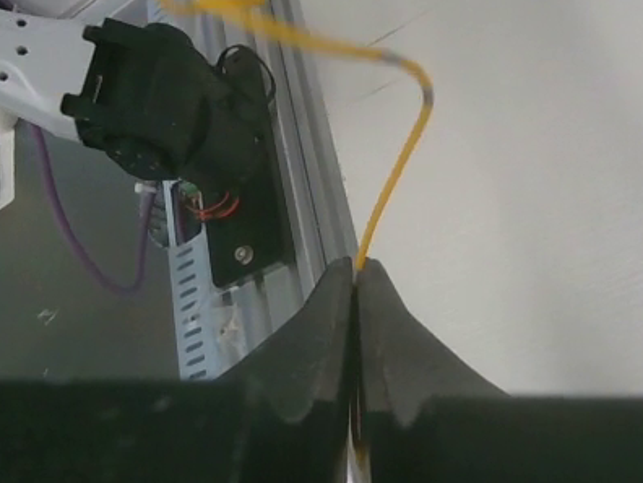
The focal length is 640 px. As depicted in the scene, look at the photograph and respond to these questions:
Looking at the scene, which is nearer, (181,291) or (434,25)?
(434,25)

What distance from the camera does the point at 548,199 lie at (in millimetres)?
357

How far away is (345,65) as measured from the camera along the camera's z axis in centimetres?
46.8

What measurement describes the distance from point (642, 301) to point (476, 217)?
0.105 m

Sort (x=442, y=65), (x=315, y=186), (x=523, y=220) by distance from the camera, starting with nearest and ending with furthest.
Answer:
(x=523, y=220), (x=442, y=65), (x=315, y=186)

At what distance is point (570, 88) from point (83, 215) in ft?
1.441

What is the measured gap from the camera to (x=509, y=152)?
37.7 cm

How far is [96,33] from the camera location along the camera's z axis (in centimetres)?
36.9

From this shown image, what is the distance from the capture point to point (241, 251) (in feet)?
1.519

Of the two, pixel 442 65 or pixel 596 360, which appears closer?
pixel 596 360

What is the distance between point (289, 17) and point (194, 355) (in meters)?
0.280

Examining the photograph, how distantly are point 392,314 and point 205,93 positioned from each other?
0.335 metres

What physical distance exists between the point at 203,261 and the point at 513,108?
0.843ft

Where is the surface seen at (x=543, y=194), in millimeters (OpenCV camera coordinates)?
(129, -28, 360)

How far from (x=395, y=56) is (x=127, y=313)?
0.970ft

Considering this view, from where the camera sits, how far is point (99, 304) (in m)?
0.549

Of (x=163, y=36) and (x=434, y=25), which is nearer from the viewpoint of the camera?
(x=163, y=36)

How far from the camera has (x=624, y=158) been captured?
338 mm

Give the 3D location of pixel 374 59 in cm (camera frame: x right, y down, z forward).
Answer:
(3.9, -13.2, 45.0)

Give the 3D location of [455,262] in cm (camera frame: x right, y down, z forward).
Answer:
(8.1, 1.2, 38.0)

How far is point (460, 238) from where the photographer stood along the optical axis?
38.2 centimetres

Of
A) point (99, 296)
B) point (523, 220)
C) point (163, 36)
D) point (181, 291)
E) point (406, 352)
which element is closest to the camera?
point (406, 352)

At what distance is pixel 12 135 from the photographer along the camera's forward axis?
70.7cm
